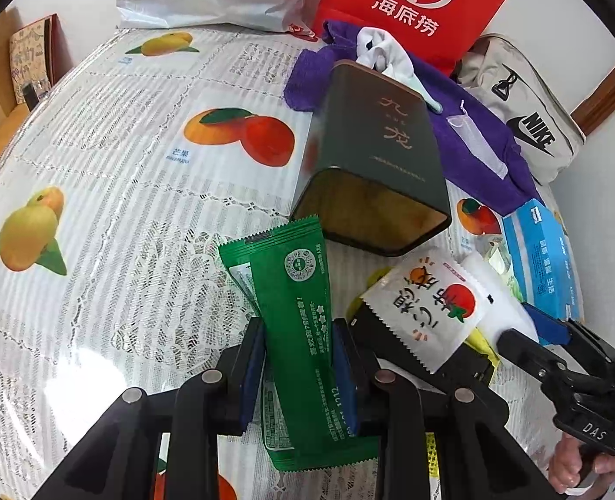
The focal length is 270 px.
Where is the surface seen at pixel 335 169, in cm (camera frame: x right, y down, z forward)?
(1.2, -3.5, 11.3)

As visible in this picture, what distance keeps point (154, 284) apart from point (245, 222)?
6.4 centimetres

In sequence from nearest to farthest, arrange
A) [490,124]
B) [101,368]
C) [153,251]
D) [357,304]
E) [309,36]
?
1. [101,368]
2. [153,251]
3. [357,304]
4. [309,36]
5. [490,124]

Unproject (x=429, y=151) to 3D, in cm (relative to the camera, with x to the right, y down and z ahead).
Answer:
(7.3, -5.9, 14.0)

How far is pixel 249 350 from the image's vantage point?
0.093 m

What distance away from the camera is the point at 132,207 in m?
0.135

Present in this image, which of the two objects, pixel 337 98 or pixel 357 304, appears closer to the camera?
pixel 337 98

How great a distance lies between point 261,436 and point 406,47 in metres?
0.469

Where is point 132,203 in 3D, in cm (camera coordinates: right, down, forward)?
(-10.6, -3.0, 13.6)

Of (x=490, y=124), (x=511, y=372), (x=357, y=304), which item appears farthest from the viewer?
(x=490, y=124)

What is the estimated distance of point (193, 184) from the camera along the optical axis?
0.504ft

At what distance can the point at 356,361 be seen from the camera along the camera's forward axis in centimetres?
8.7

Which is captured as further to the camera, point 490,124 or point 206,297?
point 490,124

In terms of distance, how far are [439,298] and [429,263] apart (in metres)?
0.024

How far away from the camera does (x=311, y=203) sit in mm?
139

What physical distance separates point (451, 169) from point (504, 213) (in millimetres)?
104

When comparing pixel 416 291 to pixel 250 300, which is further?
pixel 416 291

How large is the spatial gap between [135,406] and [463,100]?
49.6cm

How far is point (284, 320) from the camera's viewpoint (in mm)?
117

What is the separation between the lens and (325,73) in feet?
0.585

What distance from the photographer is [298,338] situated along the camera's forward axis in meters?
0.115

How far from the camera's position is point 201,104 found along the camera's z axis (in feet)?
0.592

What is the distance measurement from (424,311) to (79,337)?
193 millimetres
